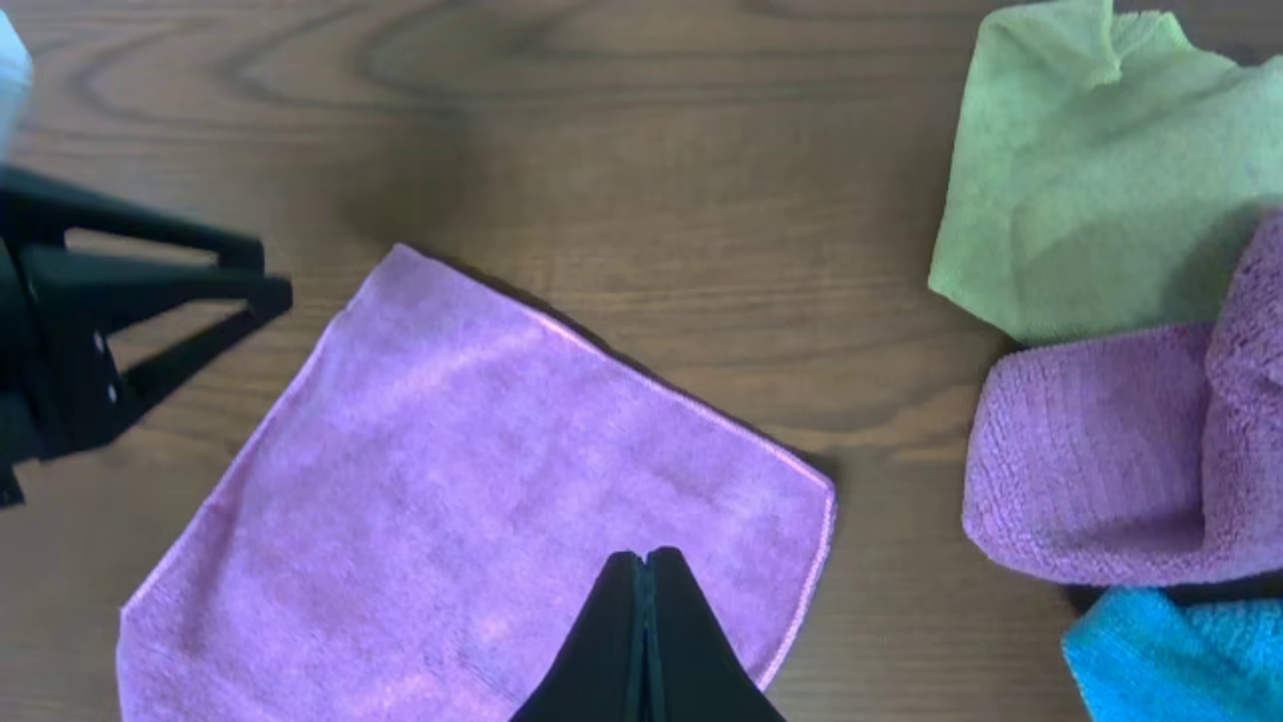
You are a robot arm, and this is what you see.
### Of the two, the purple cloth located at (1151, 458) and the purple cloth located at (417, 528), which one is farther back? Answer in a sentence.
Of the purple cloth located at (1151, 458) and the purple cloth located at (417, 528), the more distant from the viewpoint is the purple cloth located at (417, 528).

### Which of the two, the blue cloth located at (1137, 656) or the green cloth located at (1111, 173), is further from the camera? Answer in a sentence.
Out of the blue cloth located at (1137, 656) and the green cloth located at (1111, 173), the one further from the camera is the green cloth.

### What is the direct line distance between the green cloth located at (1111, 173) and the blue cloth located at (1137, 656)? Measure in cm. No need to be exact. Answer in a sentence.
The real-world distance between the green cloth located at (1111, 173) and the blue cloth located at (1137, 656) is approximately 20 cm.

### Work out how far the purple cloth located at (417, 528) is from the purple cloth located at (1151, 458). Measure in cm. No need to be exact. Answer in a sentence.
Measured in 3D, the distance from the purple cloth located at (417, 528) to the purple cloth located at (1151, 458) is 33 cm.

